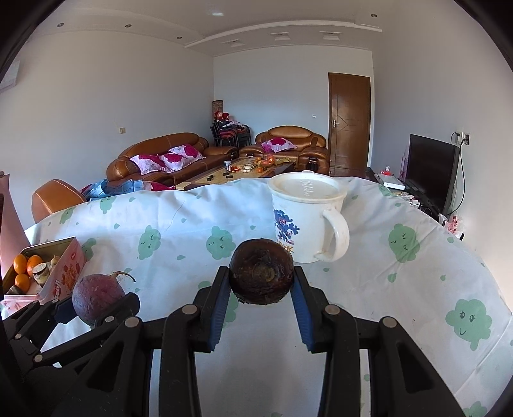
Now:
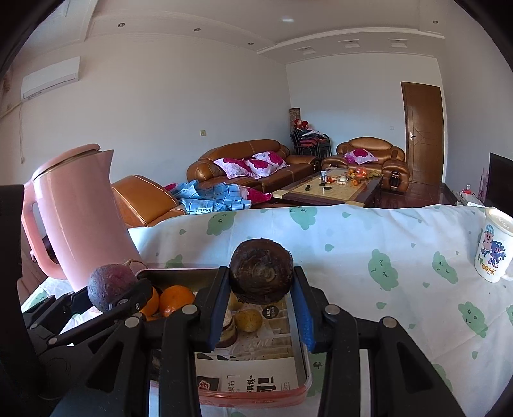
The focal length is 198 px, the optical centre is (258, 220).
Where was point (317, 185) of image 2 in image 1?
[220, 175]
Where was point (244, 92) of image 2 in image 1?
[166, 87]
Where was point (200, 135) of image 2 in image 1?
[119, 132]
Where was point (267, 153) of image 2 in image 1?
[183, 146]
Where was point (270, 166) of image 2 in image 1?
[183, 160]
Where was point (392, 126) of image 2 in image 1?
[315, 114]
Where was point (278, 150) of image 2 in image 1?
[196, 143]
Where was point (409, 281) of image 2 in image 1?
[167, 254]
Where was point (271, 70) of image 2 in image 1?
[197, 63]
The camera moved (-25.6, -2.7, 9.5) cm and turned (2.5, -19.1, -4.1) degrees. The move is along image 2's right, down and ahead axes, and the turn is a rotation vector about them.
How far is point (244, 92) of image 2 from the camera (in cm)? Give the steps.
Match in image 1: (166, 87)
Lens distortion: too large to triangulate
Estimated depth ≈ 300.8 cm
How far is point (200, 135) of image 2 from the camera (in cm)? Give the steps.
Match in image 1: (119, 132)
Lens distortion: too large to triangulate
Estimated depth ≈ 257.5 cm
